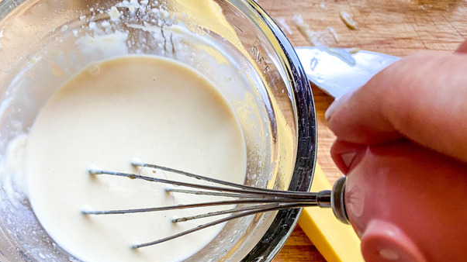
From the image, the width of the creamy white dressing is estimated at 8.6 centimetres.
The z-distance from the camera to the whisk is 20.9 centimetres.
The distance between the camera and the creamy white dressing comes out to 25.1 centimetres.
